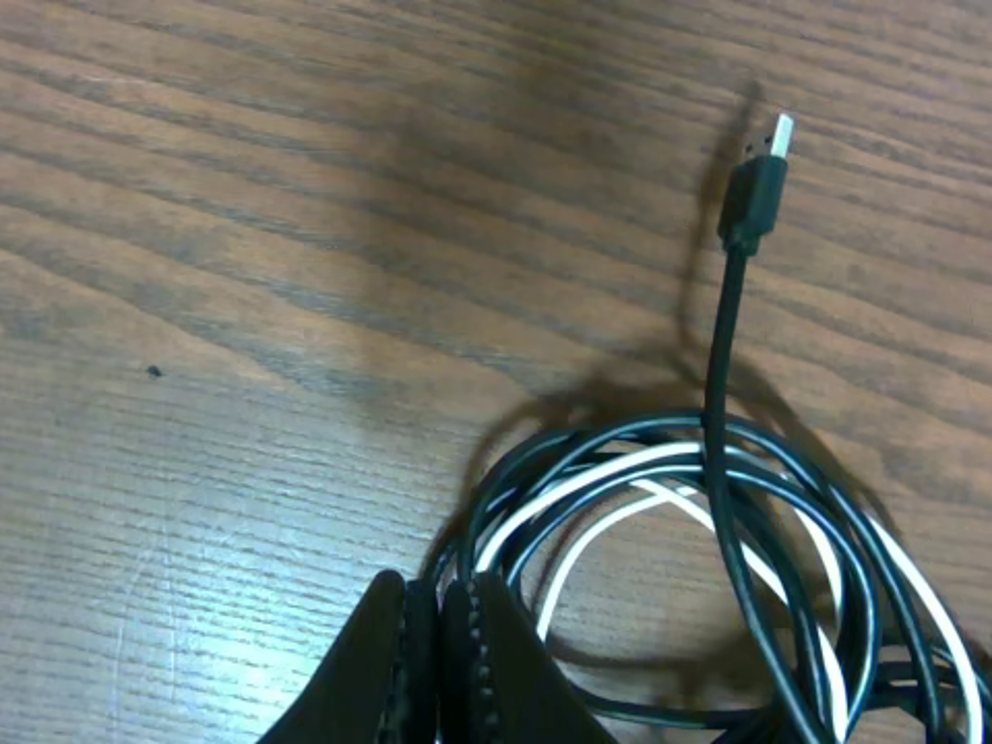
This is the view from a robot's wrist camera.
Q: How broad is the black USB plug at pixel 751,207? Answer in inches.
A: 0.5
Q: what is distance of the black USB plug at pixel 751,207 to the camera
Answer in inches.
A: 6.2
